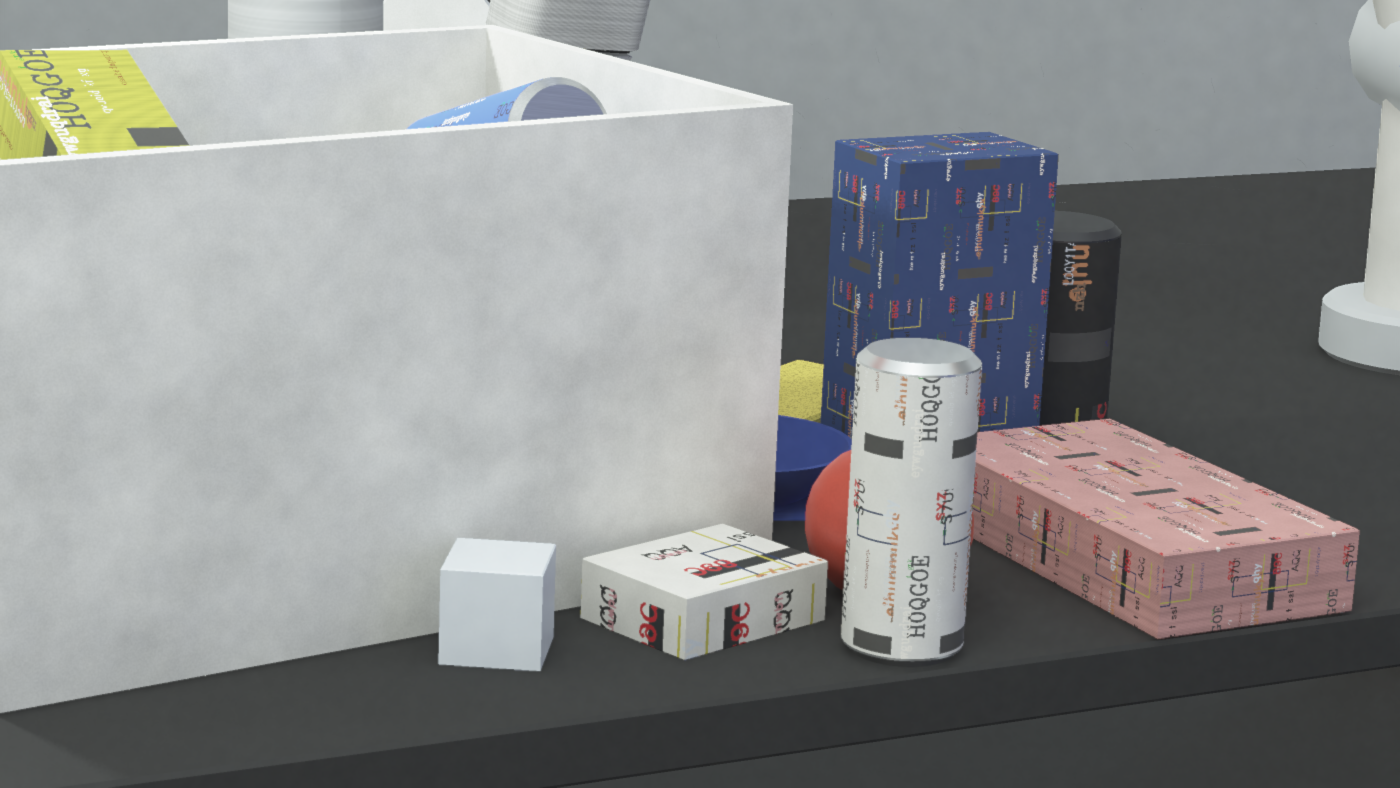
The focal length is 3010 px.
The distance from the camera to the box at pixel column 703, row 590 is 1.29 metres.
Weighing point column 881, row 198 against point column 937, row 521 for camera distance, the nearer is point column 937, row 521.
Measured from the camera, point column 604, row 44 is 1.75 metres away.
